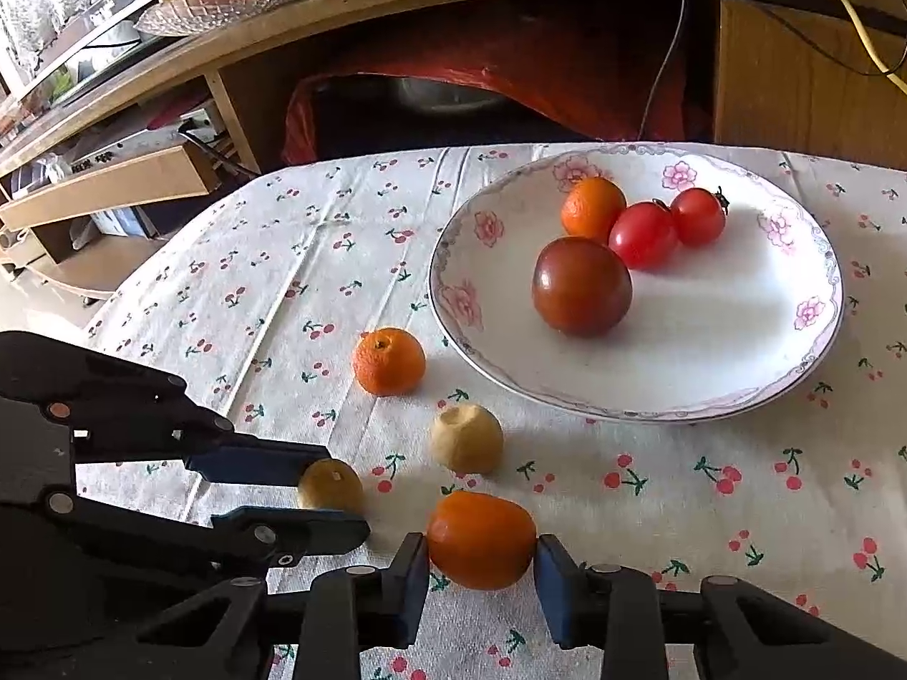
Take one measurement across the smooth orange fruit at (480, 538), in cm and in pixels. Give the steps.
Actual size ≈ 2.6 cm
Endpoints: (464, 587), (495, 496)
Size in pixels = √((495 - 464)² + (587 - 496)²) = 96 px
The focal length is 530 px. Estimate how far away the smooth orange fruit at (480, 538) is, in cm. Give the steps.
Distance = focal length · actual size / size in pixels = 530 · 2.6 / 96 = 14.4 cm
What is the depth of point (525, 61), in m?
0.345
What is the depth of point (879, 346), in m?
0.195
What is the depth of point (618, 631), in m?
0.074
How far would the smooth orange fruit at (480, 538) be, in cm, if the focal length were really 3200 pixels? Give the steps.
Distance = focal length · actual size / size in pixels = 3200 · 2.6 / 96 = 86.7 cm
